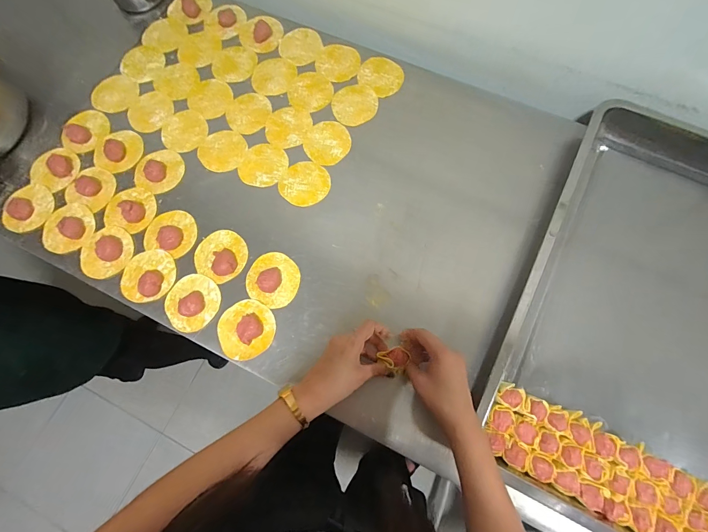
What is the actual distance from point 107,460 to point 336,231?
51.67 inches

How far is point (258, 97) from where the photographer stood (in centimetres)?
60.8

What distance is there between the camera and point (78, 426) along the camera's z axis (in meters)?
1.179

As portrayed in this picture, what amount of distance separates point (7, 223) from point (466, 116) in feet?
2.570

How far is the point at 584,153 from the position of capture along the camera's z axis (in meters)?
0.512

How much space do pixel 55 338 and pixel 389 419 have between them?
2.206 feet

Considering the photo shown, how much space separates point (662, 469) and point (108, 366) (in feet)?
4.634

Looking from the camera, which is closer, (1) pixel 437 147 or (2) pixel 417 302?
(2) pixel 417 302

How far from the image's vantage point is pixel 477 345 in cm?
48.6

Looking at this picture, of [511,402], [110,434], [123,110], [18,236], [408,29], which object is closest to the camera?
[511,402]

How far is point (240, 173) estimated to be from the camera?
566mm

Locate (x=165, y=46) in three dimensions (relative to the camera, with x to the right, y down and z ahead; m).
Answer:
(-0.359, -0.417, 0.639)

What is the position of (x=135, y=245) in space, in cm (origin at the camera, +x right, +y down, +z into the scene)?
(-34.9, -3.3, 53.5)

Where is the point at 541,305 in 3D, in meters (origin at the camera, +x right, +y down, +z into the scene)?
(0.276, 0.059, 0.495)

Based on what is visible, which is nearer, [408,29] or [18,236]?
[18,236]

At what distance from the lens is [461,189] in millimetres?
573

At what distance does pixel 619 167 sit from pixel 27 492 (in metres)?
1.894

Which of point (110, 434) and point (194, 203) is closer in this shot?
point (194, 203)

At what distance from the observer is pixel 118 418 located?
3.974 ft

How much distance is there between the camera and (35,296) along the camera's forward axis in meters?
0.618

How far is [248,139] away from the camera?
0.586 metres

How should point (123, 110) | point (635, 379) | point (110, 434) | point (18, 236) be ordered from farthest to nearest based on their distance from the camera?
point (110, 434)
point (123, 110)
point (18, 236)
point (635, 379)

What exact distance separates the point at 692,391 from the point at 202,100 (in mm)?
897
